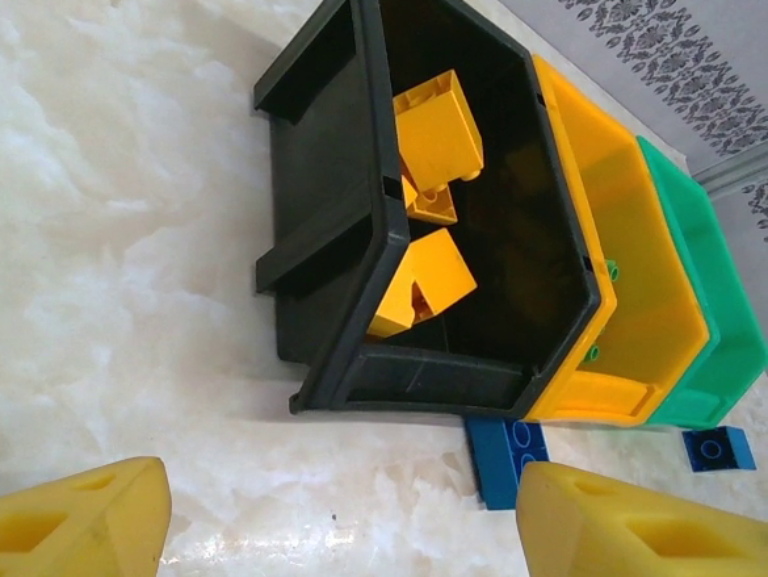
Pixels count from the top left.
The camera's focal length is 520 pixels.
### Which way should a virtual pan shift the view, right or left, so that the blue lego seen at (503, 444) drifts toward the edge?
Left

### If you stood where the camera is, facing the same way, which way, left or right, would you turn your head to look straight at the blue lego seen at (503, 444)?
Right

